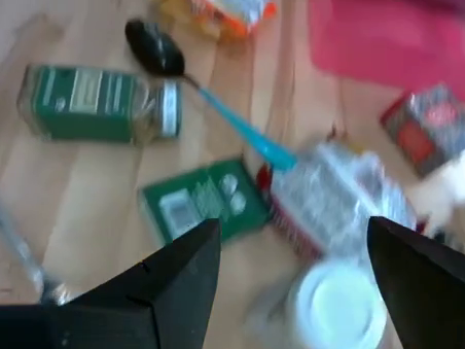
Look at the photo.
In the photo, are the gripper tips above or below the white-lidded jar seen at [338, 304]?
above
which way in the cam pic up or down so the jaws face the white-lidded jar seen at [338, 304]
down
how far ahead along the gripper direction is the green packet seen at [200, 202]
11.9 centimeters
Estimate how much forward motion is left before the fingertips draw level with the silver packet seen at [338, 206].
13.8 centimeters
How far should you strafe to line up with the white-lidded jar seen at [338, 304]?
right: 2.1 centimeters
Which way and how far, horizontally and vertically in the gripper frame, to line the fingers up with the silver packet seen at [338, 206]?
right: 4.2 centimeters, down: 5.4 centimeters
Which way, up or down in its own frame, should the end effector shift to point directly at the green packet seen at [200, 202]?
down
